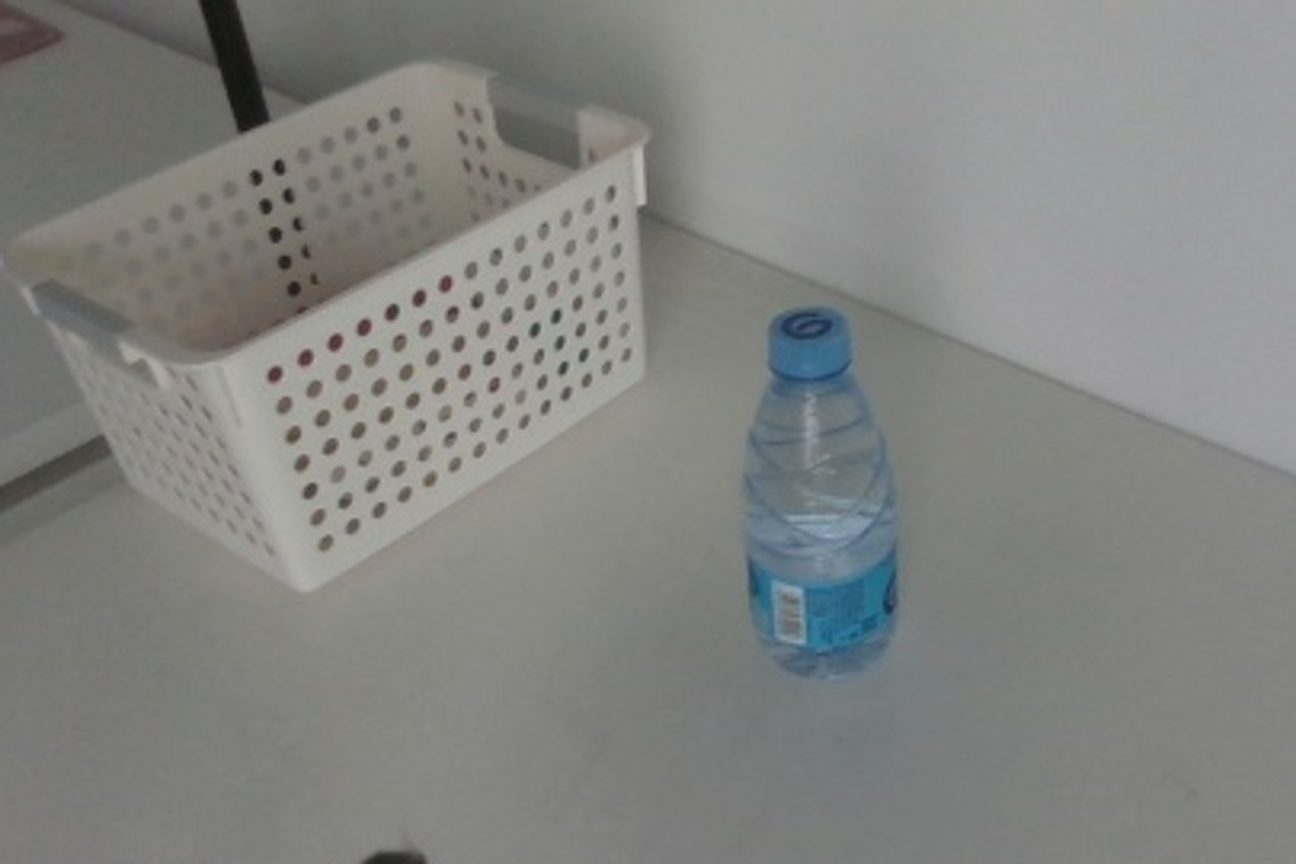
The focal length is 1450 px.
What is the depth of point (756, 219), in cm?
90.9
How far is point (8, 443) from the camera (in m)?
0.79
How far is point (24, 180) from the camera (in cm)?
101.3
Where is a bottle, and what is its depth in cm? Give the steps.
Location: (817, 465)
Opposite edges: (743, 495), (893, 489)
Apparent size = √((893 - 743)² + (495 - 489)²) = 150 px
Real size ≈ 6.2 cm
Depth = focal length · real size / apparent size = 1450 · 6.2 / 150 = 59.9 cm
